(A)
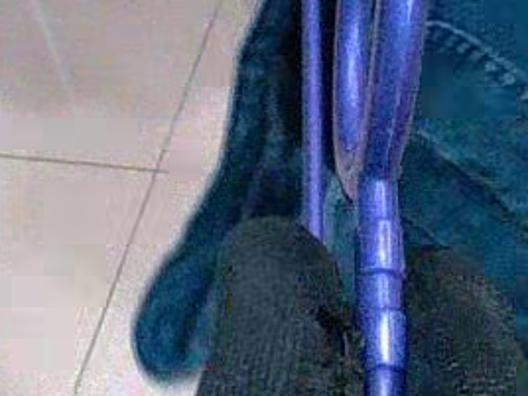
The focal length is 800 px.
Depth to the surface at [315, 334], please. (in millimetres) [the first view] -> approximately 69 mm
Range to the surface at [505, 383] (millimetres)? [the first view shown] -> approximately 66 mm
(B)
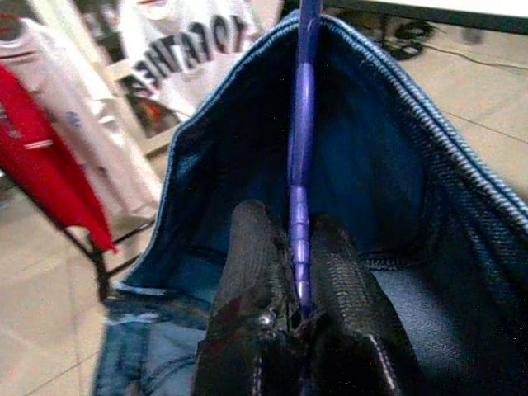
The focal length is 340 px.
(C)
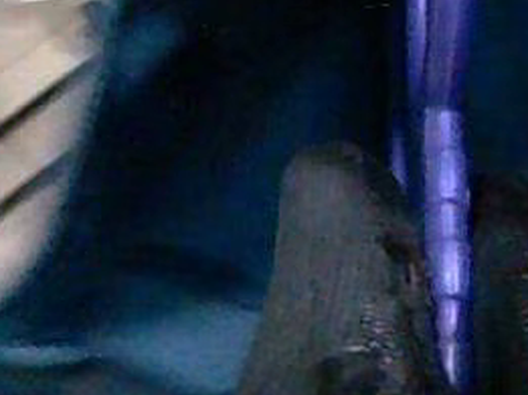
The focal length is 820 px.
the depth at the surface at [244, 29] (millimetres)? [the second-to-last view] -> approximately 842 mm
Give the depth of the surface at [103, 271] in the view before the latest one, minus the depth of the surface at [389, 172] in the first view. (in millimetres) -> 1020 mm
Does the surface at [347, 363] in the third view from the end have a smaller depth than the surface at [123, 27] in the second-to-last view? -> yes
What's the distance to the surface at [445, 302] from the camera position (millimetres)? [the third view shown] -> approximately 73 mm
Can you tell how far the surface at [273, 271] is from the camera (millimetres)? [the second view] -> approximately 65 mm
